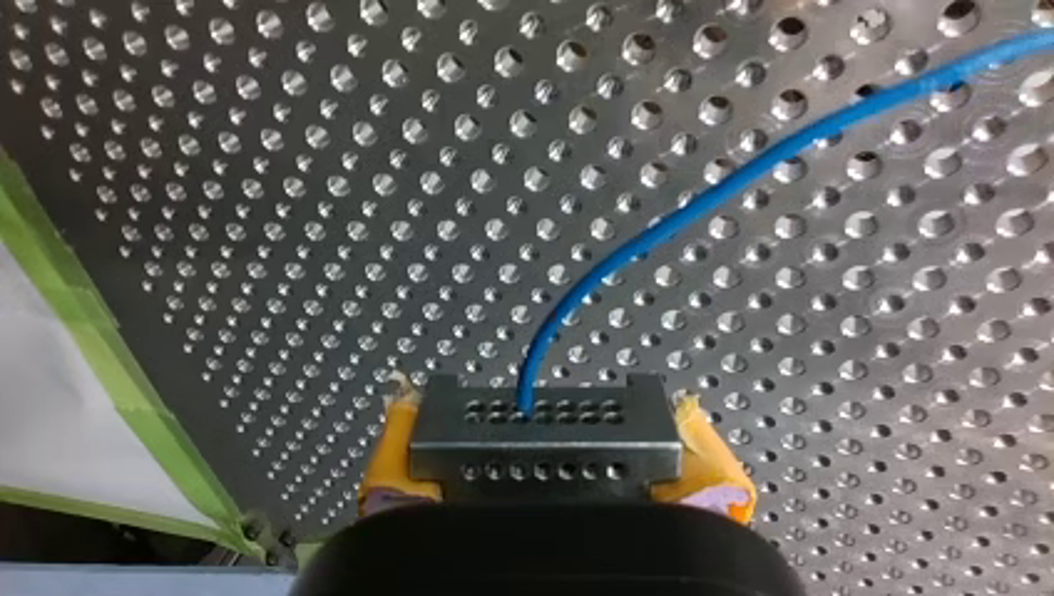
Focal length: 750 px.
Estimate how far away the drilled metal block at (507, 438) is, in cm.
12.2
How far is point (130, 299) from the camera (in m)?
0.371
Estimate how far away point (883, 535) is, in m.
0.312
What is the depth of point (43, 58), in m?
0.285
